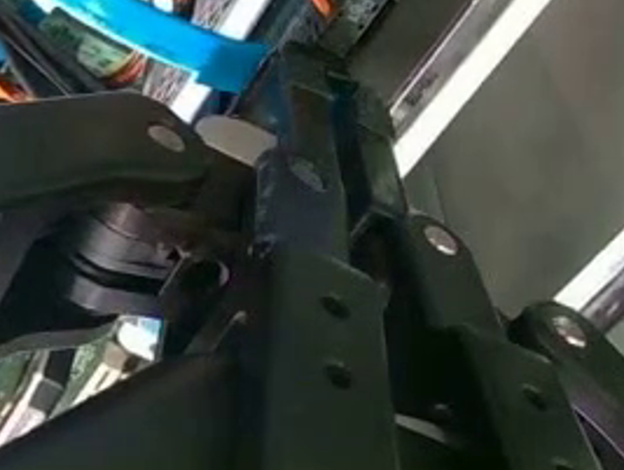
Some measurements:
If I'm looking through this camera, how far away is the point at x=611, y=258? Answer: 174 mm
If I'm looking through this camera, how far away is the point at x=487, y=15? Answer: 159 mm
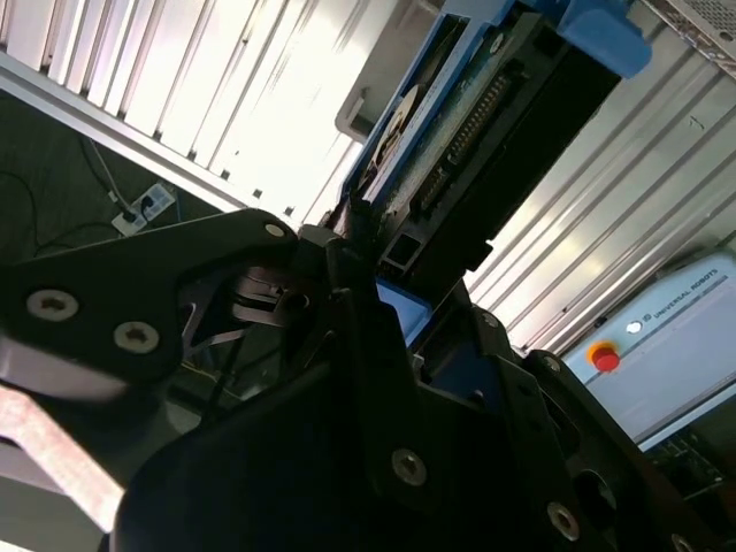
If I'm looking through this camera, how far away is the point at x=29, y=354? Answer: 60 mm
If I'm looking through this camera, how far away is the point at x=625, y=140? Answer: 468 mm
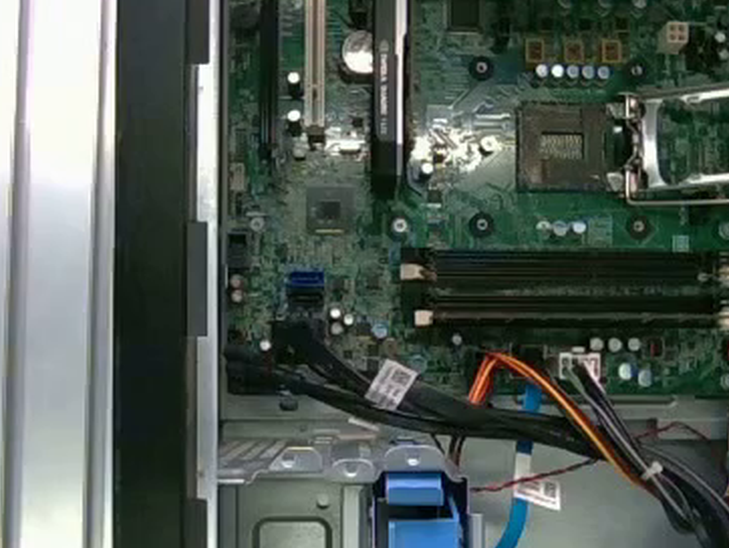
If I'm looking through this camera, how far away is the point at x=160, y=204? Answer: 219 mm
If I'm looking through this camera, how far away is the point at x=633, y=196? Answer: 379 mm
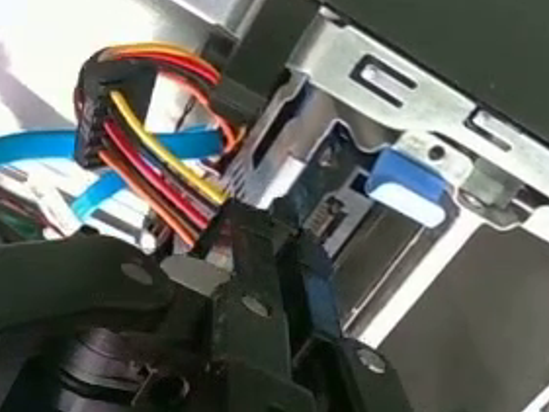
If I'm looking through this camera, how far away is the point at x=344, y=127? Answer: 173 mm
If I'm looking through this camera, how far away is the point at x=313, y=153? Answer: 175 mm
